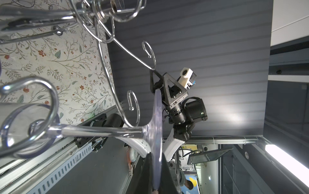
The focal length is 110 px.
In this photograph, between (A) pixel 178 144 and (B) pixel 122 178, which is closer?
(A) pixel 178 144

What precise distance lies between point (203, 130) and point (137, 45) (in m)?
0.70

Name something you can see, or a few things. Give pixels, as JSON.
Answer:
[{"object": "stem", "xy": [100, 131]}, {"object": "chrome curl", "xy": [54, 101]}]

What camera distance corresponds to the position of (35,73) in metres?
0.31

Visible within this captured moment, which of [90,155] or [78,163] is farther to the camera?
[90,155]

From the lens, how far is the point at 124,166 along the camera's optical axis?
77.6 centimetres

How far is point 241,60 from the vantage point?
62.9 centimetres

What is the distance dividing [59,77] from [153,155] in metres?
0.47

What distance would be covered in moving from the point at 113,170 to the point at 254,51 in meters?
1.04

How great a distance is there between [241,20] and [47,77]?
918 mm

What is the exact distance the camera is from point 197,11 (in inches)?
24.43

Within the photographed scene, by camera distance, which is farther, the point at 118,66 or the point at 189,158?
the point at 118,66

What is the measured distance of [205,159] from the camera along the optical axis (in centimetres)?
63.8

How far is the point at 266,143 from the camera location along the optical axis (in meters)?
0.63

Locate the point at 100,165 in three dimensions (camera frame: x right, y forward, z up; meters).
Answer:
(-0.275, 0.547, -0.324)

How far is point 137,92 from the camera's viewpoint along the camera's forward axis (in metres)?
0.78

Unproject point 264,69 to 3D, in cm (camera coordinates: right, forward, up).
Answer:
(63.1, 61.8, 14.9)

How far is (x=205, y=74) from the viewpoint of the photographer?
67.7 cm
